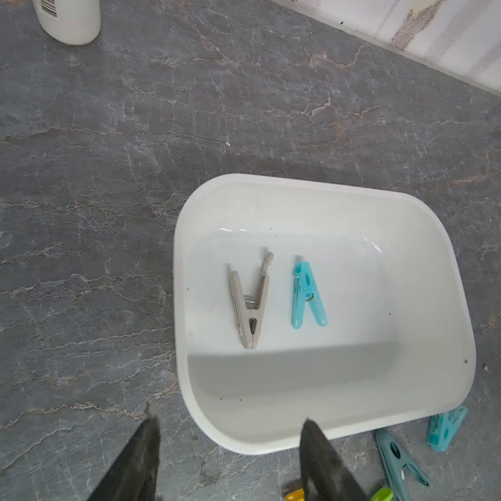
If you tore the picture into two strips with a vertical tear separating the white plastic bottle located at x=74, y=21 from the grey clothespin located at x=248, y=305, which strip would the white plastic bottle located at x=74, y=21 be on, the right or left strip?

left

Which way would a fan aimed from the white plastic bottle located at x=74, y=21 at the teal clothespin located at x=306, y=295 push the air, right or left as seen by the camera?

right

